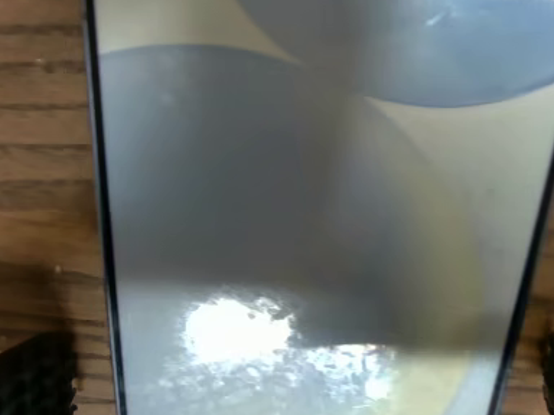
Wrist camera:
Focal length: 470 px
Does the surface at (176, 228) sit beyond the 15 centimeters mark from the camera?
nope

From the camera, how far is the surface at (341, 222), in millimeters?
roughly 82 millimeters

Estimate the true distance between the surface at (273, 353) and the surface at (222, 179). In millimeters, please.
roughly 37 millimeters

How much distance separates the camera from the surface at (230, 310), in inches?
roughly 3.5 inches

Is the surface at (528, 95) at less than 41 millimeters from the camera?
nope

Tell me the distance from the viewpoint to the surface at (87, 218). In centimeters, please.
roughly 8.8 centimeters

